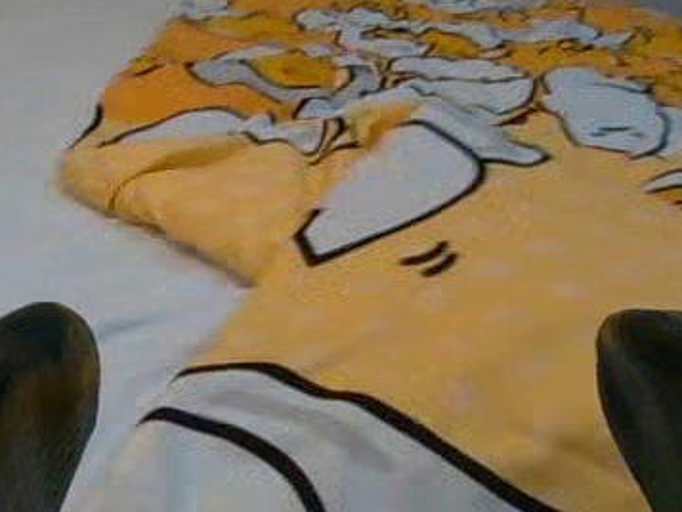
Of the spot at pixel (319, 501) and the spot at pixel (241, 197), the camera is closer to the spot at pixel (319, 501).
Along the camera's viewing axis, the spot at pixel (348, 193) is 15.4 inches out.
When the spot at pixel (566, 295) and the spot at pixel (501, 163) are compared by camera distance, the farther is the spot at pixel (501, 163).
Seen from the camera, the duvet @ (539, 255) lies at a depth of 13.2 inches.
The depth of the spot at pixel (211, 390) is 11.4 inches.
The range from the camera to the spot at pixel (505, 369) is 11.6 inches.
